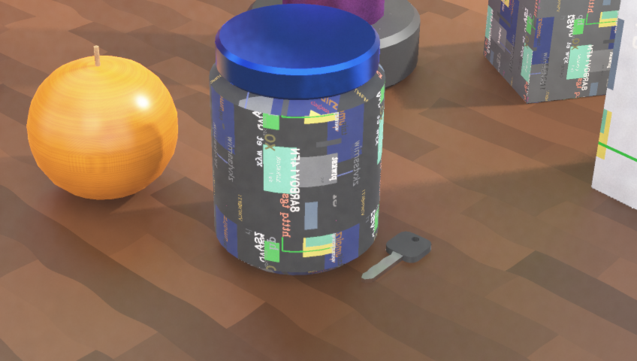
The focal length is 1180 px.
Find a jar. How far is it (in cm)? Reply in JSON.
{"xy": [297, 137], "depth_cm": 51.2}
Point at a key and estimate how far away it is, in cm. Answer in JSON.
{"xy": [399, 252], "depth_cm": 56.9}
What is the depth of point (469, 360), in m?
0.506
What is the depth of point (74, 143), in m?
0.569
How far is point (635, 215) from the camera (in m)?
0.606
